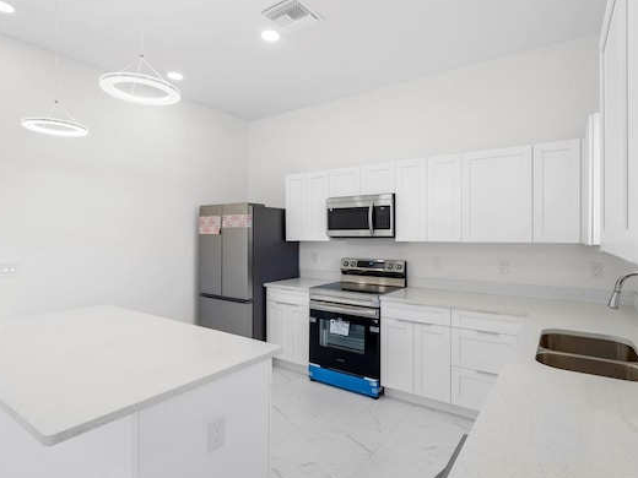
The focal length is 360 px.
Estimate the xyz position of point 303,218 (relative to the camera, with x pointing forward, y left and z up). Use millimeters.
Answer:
(3949, 159, 225)

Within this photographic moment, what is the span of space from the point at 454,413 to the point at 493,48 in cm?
298

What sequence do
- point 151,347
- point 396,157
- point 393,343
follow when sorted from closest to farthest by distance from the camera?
point 151,347 < point 393,343 < point 396,157

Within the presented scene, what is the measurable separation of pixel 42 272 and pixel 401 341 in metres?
3.02

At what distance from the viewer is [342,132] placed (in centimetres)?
399

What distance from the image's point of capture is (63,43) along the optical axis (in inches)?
118

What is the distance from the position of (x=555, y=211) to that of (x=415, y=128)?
5.07ft

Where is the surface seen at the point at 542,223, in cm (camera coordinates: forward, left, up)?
(255, -166, 11)

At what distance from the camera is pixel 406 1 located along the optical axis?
7.59 feet

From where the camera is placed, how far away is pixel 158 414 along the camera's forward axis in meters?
1.35

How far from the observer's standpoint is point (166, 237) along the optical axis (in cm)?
397

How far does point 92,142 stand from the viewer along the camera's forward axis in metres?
3.39

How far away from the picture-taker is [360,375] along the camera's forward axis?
313 cm

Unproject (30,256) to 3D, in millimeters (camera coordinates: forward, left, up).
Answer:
(3042, 2323, -141)

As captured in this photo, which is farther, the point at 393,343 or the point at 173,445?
the point at 393,343

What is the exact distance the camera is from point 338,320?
326 cm

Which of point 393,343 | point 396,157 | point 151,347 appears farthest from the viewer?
point 396,157

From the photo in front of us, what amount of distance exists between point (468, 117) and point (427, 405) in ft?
8.35

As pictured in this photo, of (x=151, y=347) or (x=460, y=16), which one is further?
(x=460, y=16)

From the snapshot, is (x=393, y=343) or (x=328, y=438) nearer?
(x=328, y=438)

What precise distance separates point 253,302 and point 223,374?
224 centimetres

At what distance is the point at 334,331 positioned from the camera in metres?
3.29

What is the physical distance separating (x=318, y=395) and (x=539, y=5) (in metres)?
3.43
